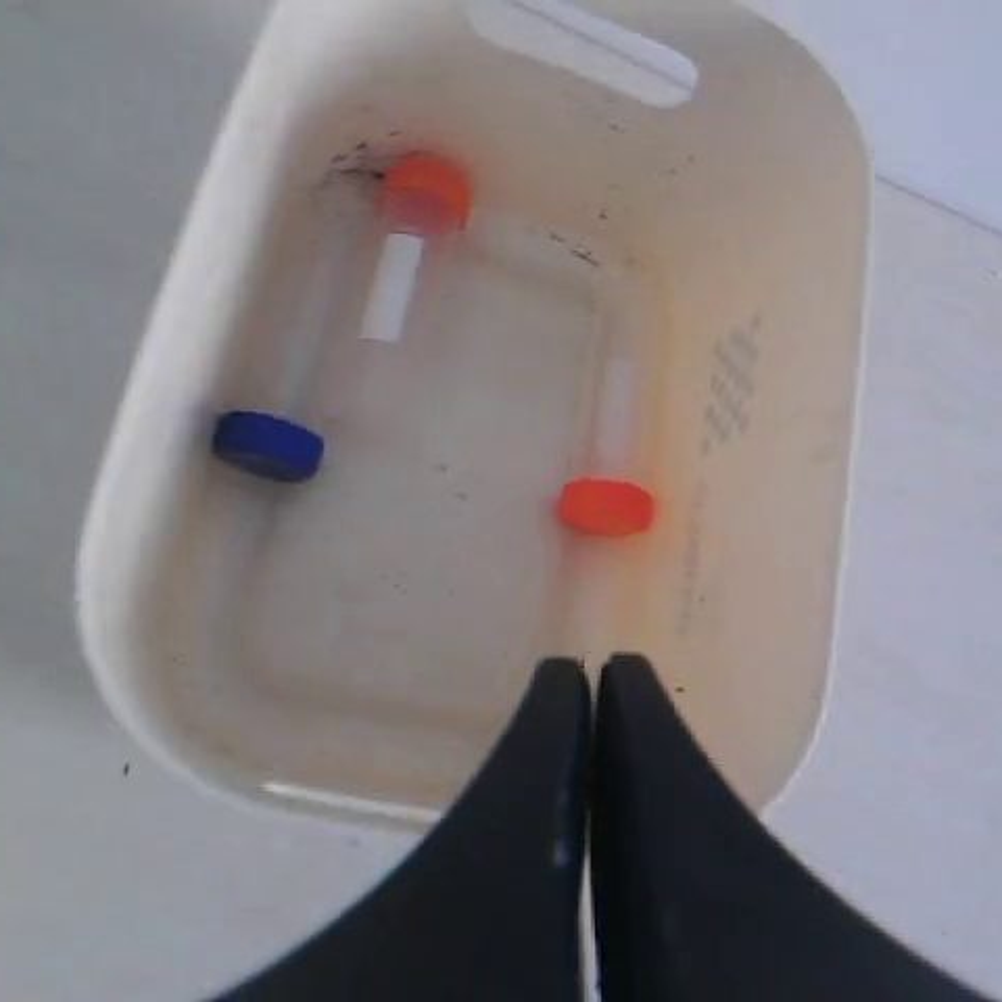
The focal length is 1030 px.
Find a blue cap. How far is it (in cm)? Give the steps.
Location: (270, 443)
Edge pixels: (215, 429), (320, 464)
Apparent size = √((320 - 215)² + (464 - 429)²) = 111 px
Actual size ≈ 3.5 cm
Distance = focal length · actual size / apparent size = 1030 · 3.5 / 111 = 32.5 cm
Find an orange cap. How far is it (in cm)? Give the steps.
Location: (604, 504)
Edge pixels: (556, 507), (656, 507)
Apparent size = 656 - 556 = 100 px
Actual size ≈ 3.7 cm
Distance = focal length · actual size / apparent size = 1030 · 3.7 / 100 = 38.1 cm
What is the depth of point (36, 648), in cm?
33.1
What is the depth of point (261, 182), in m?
0.30
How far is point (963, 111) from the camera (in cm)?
45.8
